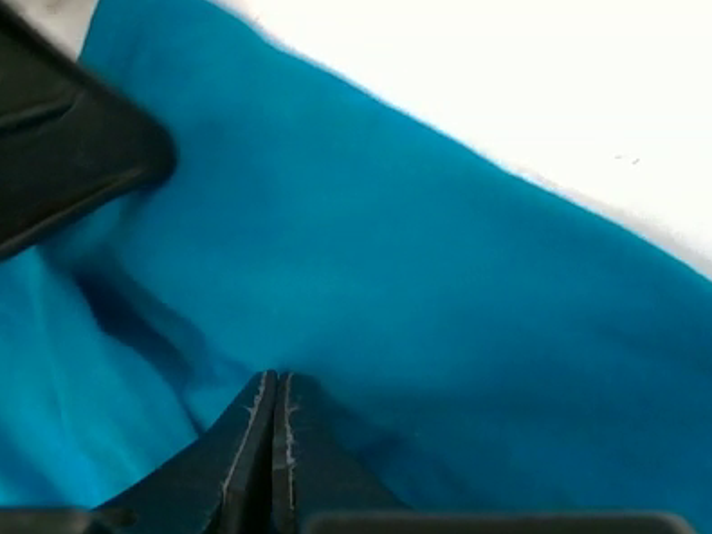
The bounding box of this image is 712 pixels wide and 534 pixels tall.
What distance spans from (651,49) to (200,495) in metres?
0.109

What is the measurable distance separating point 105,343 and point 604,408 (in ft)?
0.391

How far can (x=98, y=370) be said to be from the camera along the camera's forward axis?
17.2 centimetres

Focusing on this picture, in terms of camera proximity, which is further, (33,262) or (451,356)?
(33,262)

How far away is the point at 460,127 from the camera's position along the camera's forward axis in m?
0.147

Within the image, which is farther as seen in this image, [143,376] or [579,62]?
[143,376]

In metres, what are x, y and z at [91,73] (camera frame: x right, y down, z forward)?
(-0.061, -0.045, 0.161)

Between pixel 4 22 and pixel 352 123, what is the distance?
0.075 metres

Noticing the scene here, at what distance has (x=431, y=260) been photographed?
0.452ft

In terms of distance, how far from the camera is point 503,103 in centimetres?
14.3

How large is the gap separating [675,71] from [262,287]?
0.090 meters

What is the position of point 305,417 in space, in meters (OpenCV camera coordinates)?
(-0.008, 0.024, 0.113)

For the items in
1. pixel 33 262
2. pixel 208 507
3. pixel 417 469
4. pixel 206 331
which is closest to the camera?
pixel 208 507

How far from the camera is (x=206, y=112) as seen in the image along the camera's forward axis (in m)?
0.180

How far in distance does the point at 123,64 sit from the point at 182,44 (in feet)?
0.074

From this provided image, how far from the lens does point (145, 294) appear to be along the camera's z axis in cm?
17.5

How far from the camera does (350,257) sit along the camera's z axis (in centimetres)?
14.7

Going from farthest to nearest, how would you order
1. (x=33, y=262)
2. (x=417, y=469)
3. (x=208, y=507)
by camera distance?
1. (x=33, y=262)
2. (x=417, y=469)
3. (x=208, y=507)

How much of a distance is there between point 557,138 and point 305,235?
0.055 metres

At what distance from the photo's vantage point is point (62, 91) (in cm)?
15.6

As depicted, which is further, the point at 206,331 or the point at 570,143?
the point at 206,331

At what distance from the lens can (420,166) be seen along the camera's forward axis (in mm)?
145

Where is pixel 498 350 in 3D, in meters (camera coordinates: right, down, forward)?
(0.025, 0.015, 0.126)
